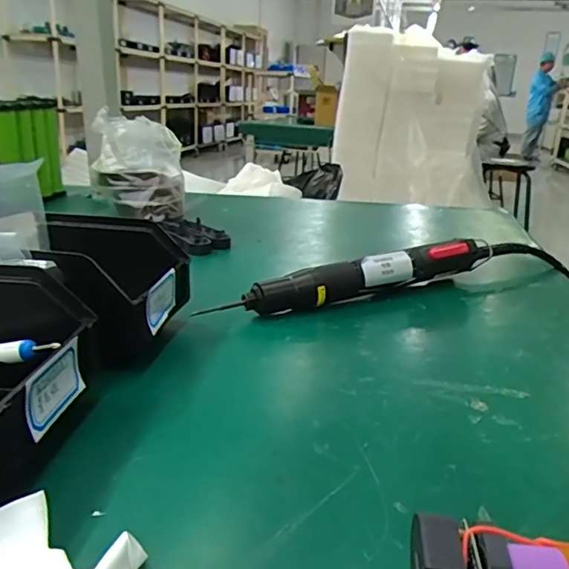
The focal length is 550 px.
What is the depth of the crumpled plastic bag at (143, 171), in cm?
75.9
